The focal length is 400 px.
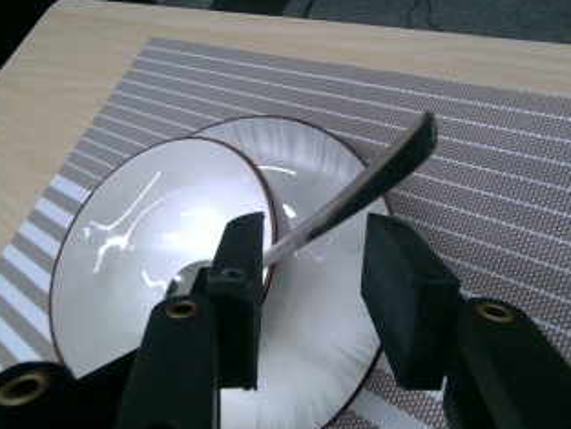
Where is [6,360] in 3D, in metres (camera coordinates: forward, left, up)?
(0.269, 0.195, -0.102)

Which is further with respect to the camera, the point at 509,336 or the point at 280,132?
the point at 280,132

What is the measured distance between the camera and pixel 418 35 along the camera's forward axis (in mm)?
252

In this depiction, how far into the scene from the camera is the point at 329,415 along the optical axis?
0.157 m

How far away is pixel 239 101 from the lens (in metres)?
0.286

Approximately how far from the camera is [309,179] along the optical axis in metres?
0.224

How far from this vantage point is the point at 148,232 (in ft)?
0.665

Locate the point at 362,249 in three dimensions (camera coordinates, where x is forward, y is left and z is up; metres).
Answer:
(0.198, -0.038, -0.017)

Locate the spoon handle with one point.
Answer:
(373,174)

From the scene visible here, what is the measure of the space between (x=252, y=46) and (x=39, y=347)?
26.5 centimetres

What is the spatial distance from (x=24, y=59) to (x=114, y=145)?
0.739 feet

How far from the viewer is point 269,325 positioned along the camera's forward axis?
0.202m

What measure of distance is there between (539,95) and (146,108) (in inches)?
10.67

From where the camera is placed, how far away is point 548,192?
189 mm

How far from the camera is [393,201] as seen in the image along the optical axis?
215 millimetres

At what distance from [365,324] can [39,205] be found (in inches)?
11.28

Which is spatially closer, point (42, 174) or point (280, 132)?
point (280, 132)

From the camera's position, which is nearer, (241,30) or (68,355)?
(68,355)
